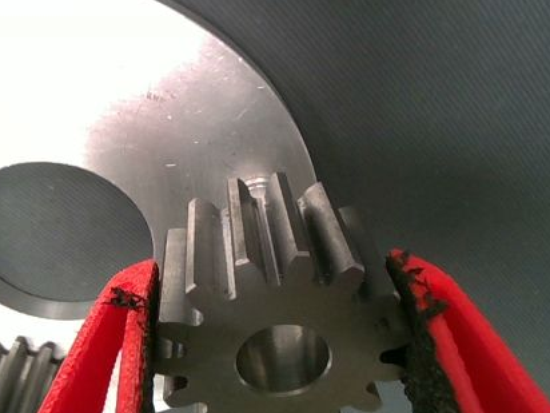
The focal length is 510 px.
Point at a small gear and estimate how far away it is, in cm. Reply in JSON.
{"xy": [281, 312], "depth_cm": 7.9}
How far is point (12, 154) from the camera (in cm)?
12.0
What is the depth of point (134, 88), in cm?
11.5
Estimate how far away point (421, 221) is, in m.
0.14
